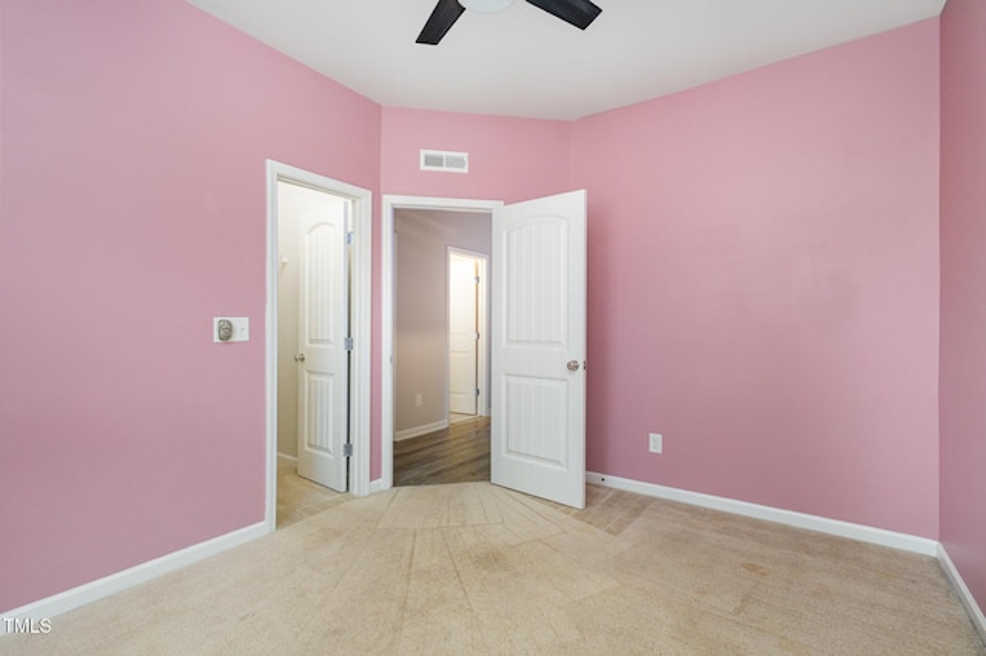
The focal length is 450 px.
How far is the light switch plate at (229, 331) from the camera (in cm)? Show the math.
Edges: (213, 330), (249, 330)
Real span ≈ 18.9 cm
Span in the image = 249 - 213 = 36 px
Distance from the camera = focal length × real span / span in the image = 450 × 18.9 / 36 = 236.2 cm
